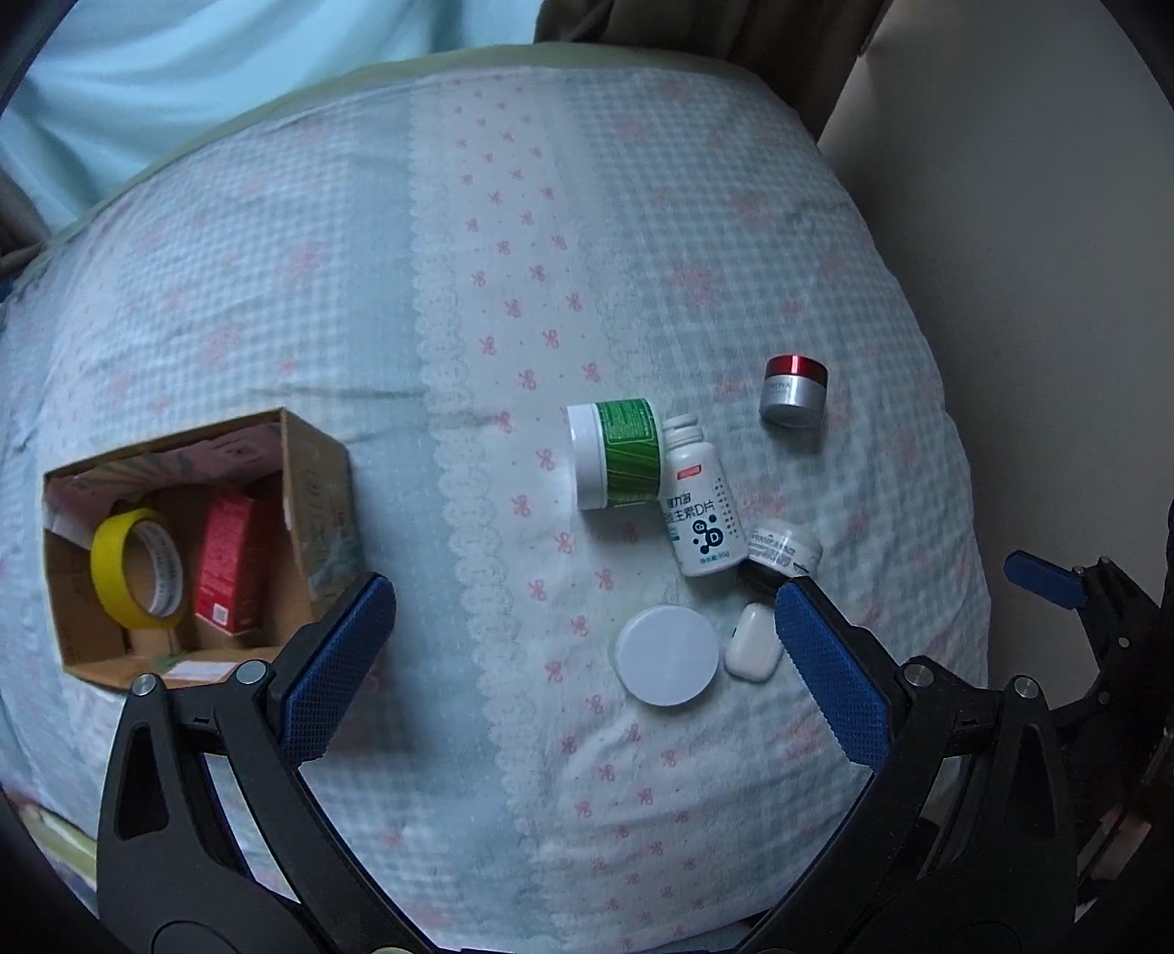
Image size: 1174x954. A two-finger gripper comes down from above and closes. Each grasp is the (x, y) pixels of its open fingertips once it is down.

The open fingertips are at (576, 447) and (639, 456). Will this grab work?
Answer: No

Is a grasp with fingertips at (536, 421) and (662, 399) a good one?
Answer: Yes

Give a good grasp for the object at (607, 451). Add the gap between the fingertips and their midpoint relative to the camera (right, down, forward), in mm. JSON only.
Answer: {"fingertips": [[552, 463], [663, 450]], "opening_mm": 71, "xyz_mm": [13, 4, 282]}

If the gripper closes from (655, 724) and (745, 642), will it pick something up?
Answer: No

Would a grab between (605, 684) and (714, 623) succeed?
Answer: Yes

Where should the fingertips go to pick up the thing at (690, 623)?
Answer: [[613, 692], [699, 599]]

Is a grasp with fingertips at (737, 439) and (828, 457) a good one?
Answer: No

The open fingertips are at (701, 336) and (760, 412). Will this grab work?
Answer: No

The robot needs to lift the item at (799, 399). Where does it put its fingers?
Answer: [[757, 361], [810, 437]]

